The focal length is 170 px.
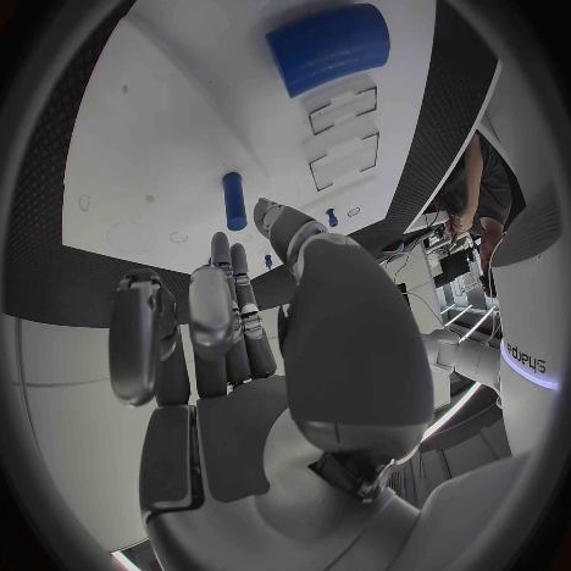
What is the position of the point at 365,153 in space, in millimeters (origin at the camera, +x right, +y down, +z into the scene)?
(76, -99, 124)

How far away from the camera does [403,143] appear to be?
13.5 cm

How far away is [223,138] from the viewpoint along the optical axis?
0.318 feet

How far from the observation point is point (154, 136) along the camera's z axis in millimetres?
71

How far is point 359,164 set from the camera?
135mm

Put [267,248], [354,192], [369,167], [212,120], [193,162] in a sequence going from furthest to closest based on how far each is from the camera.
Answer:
[267,248]
[354,192]
[369,167]
[193,162]
[212,120]

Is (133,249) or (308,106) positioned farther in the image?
(133,249)

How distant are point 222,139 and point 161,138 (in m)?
0.045

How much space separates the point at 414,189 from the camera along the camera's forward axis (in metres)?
0.236

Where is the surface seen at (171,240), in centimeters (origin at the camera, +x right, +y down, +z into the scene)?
(-14.9, -4.7, 18.0)

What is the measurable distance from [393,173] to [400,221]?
253mm

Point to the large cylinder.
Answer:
(328, 45)

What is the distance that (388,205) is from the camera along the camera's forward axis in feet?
0.868

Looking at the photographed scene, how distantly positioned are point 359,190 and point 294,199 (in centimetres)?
9.6

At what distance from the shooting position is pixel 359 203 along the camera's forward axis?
0.230m

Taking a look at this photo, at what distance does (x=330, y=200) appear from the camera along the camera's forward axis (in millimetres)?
206

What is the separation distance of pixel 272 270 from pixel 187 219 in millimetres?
265

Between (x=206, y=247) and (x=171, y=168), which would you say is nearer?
(x=171, y=168)
